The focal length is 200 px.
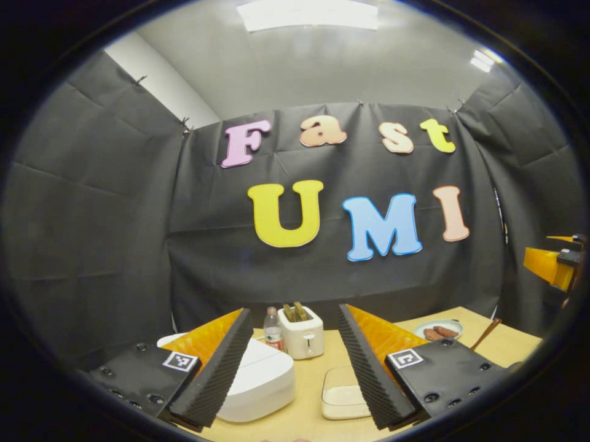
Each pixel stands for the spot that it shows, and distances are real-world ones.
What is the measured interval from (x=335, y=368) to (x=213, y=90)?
3383 millimetres

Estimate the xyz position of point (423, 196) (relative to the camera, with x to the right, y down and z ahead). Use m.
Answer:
(0.621, -0.136, 0.800)

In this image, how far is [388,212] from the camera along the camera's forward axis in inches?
32.35

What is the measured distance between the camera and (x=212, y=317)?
0.866 meters

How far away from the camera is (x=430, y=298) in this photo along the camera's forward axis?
70.4 cm

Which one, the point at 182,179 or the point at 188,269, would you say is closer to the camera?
the point at 188,269

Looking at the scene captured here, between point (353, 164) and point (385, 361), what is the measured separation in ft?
3.145

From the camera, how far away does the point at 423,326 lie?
0.580 metres

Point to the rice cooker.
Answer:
[260, 383]

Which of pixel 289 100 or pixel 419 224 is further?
pixel 289 100

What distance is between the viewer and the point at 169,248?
95.7 cm

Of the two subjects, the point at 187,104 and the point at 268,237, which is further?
the point at 187,104

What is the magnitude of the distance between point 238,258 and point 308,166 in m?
0.621

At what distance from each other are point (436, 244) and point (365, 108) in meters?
0.977

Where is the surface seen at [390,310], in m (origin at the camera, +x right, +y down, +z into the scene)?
(0.442, 0.467, 0.741)

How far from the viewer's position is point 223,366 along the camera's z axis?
0.241 feet

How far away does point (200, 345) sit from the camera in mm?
86

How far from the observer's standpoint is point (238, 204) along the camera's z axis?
958mm
